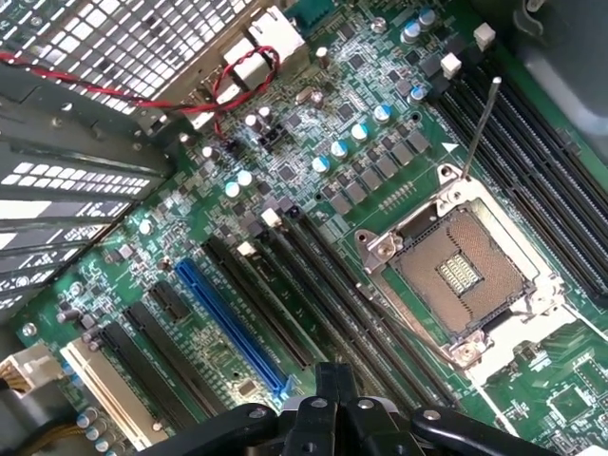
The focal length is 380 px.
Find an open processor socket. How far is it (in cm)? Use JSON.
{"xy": [460, 270], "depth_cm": 20.1}
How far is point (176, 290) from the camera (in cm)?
21.9
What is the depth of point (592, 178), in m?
0.187
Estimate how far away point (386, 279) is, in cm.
20.5
